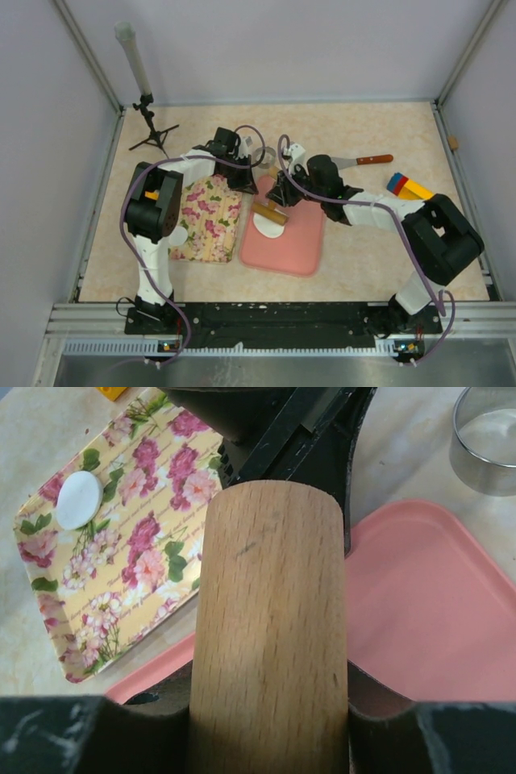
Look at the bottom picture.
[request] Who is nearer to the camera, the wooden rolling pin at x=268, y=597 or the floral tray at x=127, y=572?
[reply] wooden rolling pin
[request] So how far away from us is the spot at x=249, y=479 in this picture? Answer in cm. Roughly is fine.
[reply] 17
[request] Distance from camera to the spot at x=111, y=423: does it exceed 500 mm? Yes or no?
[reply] no
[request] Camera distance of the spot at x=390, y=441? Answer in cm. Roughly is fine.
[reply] 25
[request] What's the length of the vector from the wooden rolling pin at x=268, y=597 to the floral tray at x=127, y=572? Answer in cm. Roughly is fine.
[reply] 27
